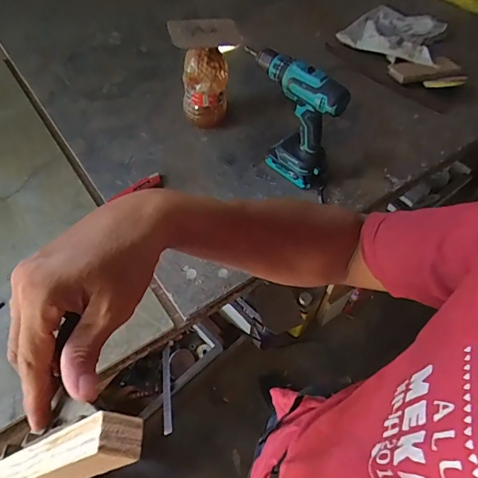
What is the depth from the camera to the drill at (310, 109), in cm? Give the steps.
Edge pixels: (301, 60), (301, 188)
True size across the line of sight: about 25.0 cm
Size in pixels = 188 - 60 = 128 px
Focal length: about 430 px
Depth = focal length * true size / size in pixels = 430 * 25.0 / 128 = 84.0 cm
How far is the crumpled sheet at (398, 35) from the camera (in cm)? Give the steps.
Edge pixels: (335, 35), (431, 57)
True size across the line of sight: about 27.8 cm
Size in pixels = sqrt((431 - 335)^2 + (57 - 35)^2) = 98 px
Depth = focal length * true size / size in pixels = 430 * 27.8 / 98 = 122.0 cm
